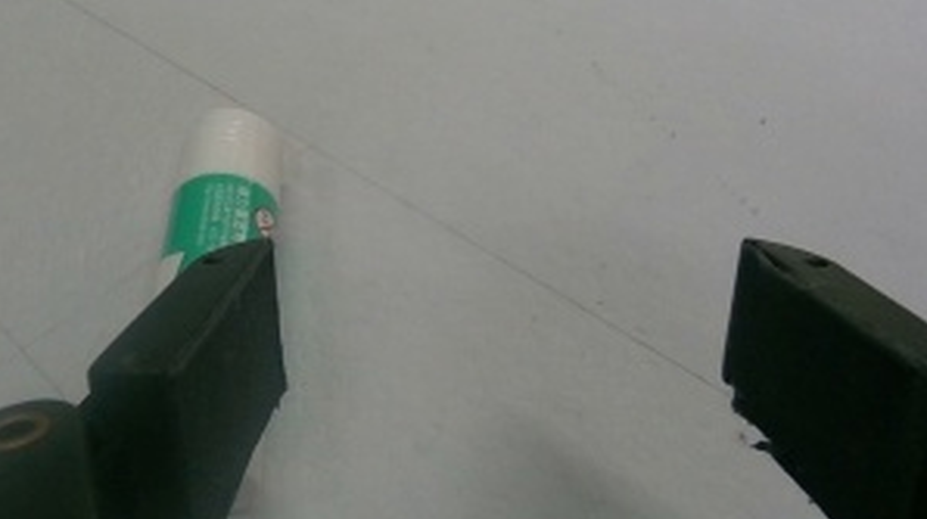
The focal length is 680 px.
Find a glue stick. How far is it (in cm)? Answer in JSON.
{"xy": [228, 191], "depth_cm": 15.6}
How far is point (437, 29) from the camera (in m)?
0.245
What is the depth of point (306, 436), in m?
0.144
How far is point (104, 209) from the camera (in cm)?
18.9
